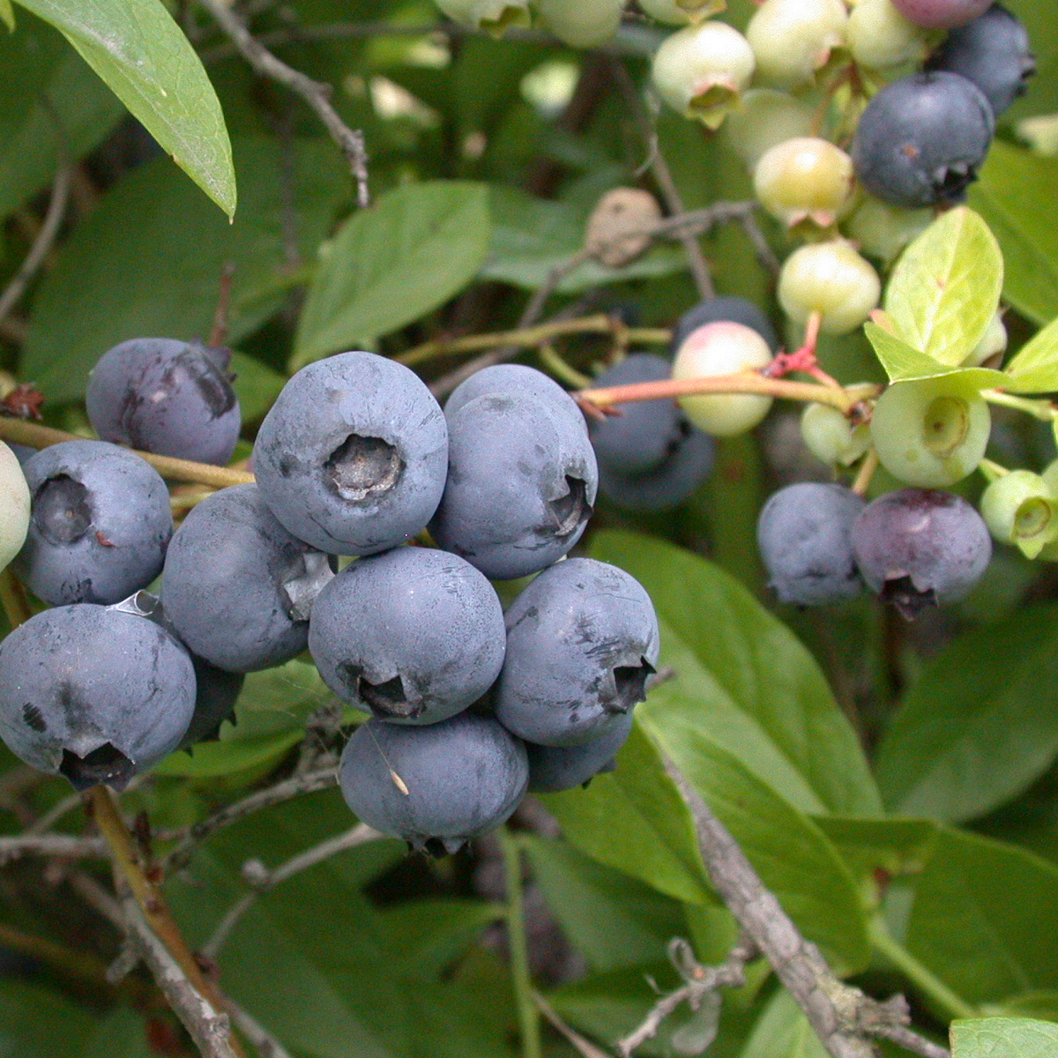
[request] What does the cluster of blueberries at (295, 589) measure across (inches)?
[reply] It measures about 1.9 inches.
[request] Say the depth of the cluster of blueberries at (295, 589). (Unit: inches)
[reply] Roughly 5.4 inches from the viewpoint.
